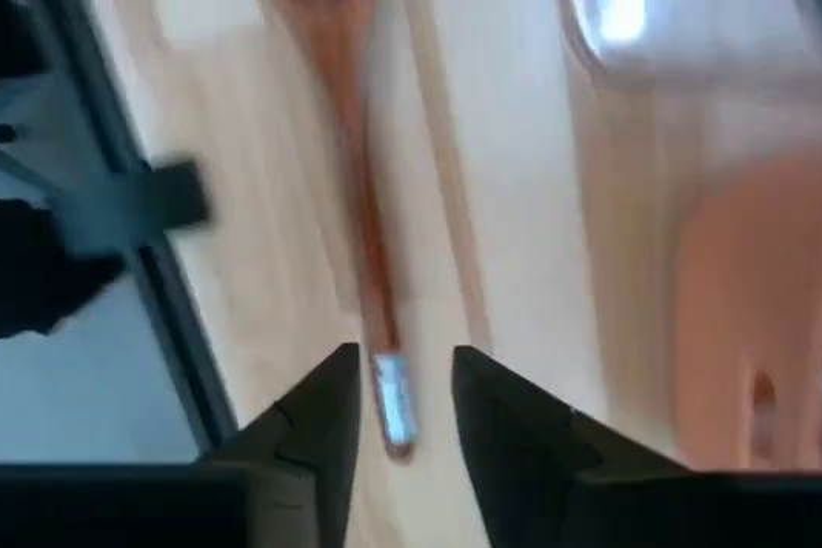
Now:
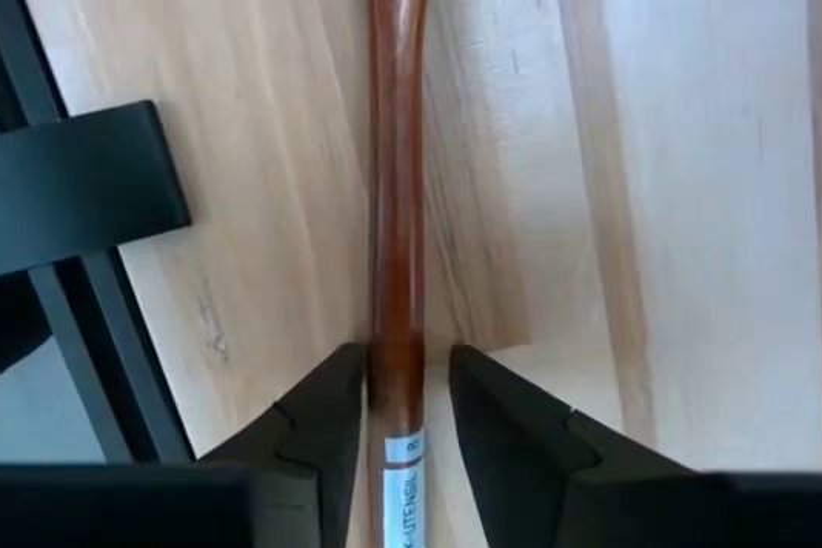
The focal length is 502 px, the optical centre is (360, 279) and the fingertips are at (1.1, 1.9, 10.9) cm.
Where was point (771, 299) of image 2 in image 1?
[557, 288]
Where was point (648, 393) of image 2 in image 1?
[487, 336]
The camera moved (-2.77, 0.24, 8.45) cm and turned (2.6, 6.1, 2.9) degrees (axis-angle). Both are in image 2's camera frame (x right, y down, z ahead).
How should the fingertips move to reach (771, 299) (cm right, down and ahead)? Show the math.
In image 1: (557, 288)
Lens distortion: small
Without the rotation = (557, 288) rotated by (-2.6, -6.1, -2.9) degrees = (499, 302)
Shift in x = 499 − 771 = -272 px
Pixels from centre = 499 − 360 = 139 px
Depth = (focal length × move right − pixels from centre × move ahead) ÷ shift = (502 × (-2.77) − 139 × 8.45) ÷ (-272) = (-1390.54 − 1174.55) ÷ (-272) = -2565.09 ÷ (-272) = 9.4 cm
Right of the camera = (x − centre x) × depth ÷ focal length = (771 − 360) × 9.4 ÷ 502 = 7.7 cm
Down from the camera = (y − centre y) × depth ÷ focal length = (299 − 279) × 9.4 ÷ 502 = 0.4 cm
Offset = (right, down, depth) − fingertips = (7.7, 0.4, 9.4) − (1.1, 1.9, 10.9) = (6.6, -1.5, -1.5) cm
Between the fingers? no
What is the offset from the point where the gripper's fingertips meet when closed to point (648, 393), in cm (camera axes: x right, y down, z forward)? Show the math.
In image 1: (487, 336)
Lens distortion: small
Without the rotation = (487, 336) rotated by (-2.6, -6.1, -2.9) degrees = (435, 353)
Shift in x = 435 − 648 = -213 px
Pixels from centre = 435 − 360 = 75 px
Depth = (focal length × move right − pixels from centre × move ahead) ÷ shift = (502 × (-2.77) − 75 × 8.45) ÷ (-213) = (-1390.54 − 633.75) ÷ (-213) = -2024.29 ÷ (-213) = 9.5 cm
Right of the camera = (x − centre x) × depth ÷ focal length = (648 − 360) × 9.5 ÷ 502 = 5.5 cm
Down from the camera = (y − centre y) × depth ÷ focal length = (393 − 279) × 9.5 ÷ 502 = 2.2 cm
Offset = (right, down, depth) − fingertips = (5.5, 2.2, 9.5) − (1.1, 1.9, 10.9) = (4.4, 0.3, -1.4) cm
Between the fingers? maybe
